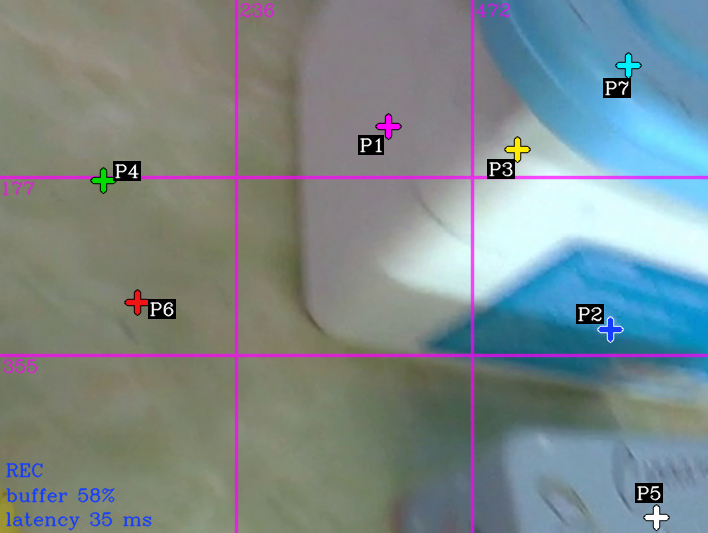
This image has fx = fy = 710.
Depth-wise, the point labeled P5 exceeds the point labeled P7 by 8.4 centimetres.
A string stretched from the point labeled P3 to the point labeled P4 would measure 18.3 centimetres.
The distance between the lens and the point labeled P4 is 29.6 centimetres.
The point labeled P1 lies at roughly 25.5 centimetres from the camera.
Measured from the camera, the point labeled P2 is 30.3 centimetres away.
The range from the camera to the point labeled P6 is 27.6 centimetres.
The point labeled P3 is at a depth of 19.2 centimetres.
